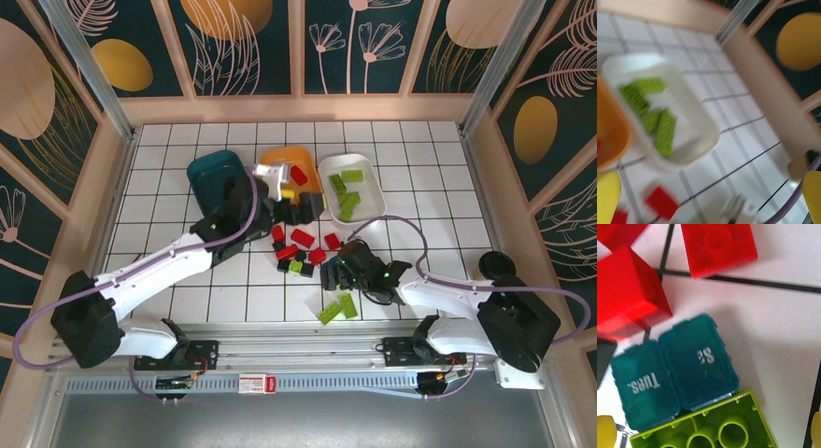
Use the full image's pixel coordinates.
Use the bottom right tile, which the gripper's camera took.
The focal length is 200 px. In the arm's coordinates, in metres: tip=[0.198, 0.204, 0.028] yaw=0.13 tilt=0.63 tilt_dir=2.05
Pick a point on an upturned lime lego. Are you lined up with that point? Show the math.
Upturned lime lego: pixel (703, 441)
Spot straight below the gripper: (713, 424)
Offset right in the image ≈ -0.006 m
Offset up in the image ≈ -0.009 m
Image right, in the arm's axes = (cos(yaw), sin(yaw)) = (cos(0.13), sin(0.13)) = (0.992, 0.130)
Image up, in the arm's axes = (-sin(yaw), cos(yaw)) = (-0.130, 0.992)
Move = offset right × image right + offset up × image up = -0.006 × (0.992, 0.130) + (-0.009) × (-0.130, 0.992) = (-0.005, -0.010) m
New position = tip + move = (0.198, 0.204) + (-0.005, -0.010) = (0.193, 0.194) m
Distance to move = √((-0.005)² + (-0.010)²) = 0.011 m
Lined up (within 0.02 m)? 0.011 < 0.02, so yes
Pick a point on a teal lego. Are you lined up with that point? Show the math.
Teal lego: pixel (674, 369)
Spot straight below the gripper: (713, 424)
Offset right in the image ≈ -0.016 m
Offset up in the image ≈ 0.026 m
Image right, in the arm's axes = (cos(yaw), sin(yaw)) = (cos(0.13), sin(0.13)) = (0.992, 0.130)
Image up, in the arm's axes = (-sin(yaw), cos(yaw)) = (-0.130, 0.992)
Move = offset right × image right + offset up × image up = -0.016 × (0.992, 0.130) + 0.026 × (-0.130, 0.992) = (-0.019, 0.024) m
New position = tip + move = (0.198, 0.204) + (-0.019, 0.024) = (0.179, 0.228) m
Distance to move = √((-0.019)² + 0.024²) = 0.031 m
Lined up (within 0.02 m)? 0.031 ≥ 0.02, so no
